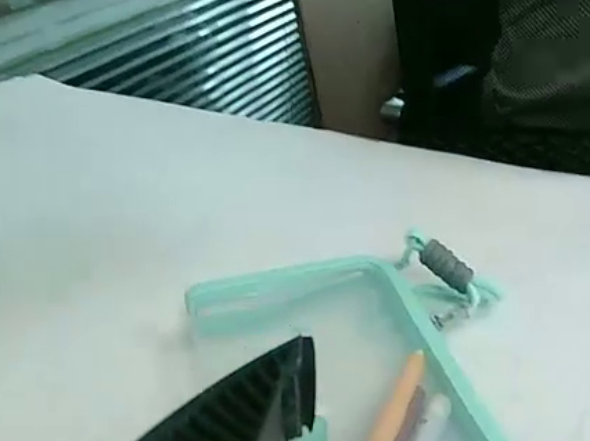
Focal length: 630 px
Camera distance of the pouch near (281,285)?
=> 402 millimeters
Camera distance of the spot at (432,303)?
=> 370 millimeters
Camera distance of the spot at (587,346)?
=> 329 millimeters
